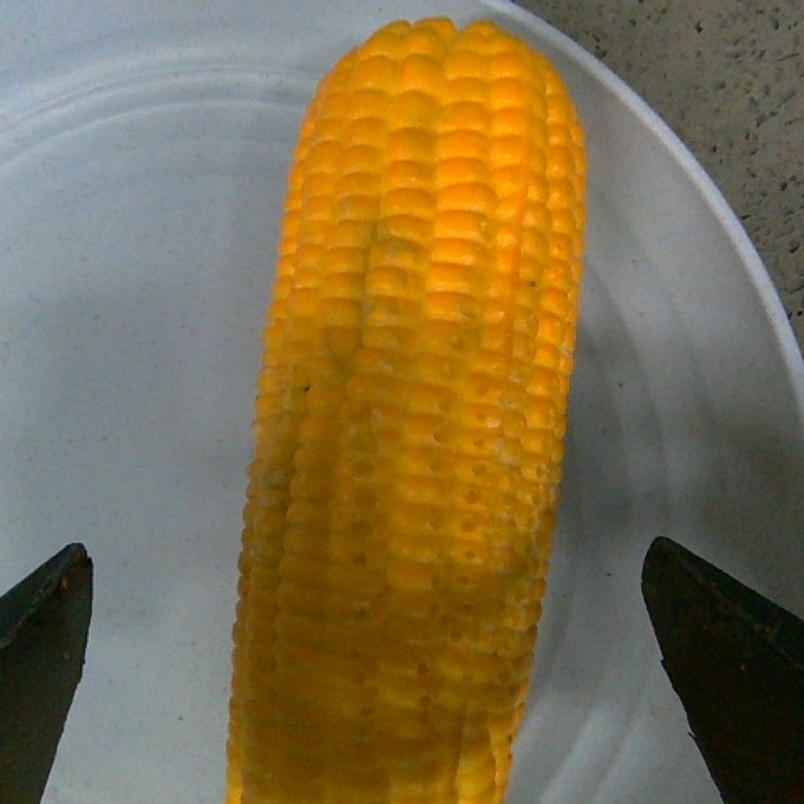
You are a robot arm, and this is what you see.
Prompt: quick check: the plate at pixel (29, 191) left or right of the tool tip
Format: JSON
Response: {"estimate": "left"}

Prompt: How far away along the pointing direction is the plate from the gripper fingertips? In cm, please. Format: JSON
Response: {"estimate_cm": 8.0}

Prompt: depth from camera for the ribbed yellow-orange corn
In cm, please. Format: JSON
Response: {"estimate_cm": 9.1}

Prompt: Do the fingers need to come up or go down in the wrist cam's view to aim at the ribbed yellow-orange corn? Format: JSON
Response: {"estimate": "up"}

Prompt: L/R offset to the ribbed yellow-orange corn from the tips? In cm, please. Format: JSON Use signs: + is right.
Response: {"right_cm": 0.6}

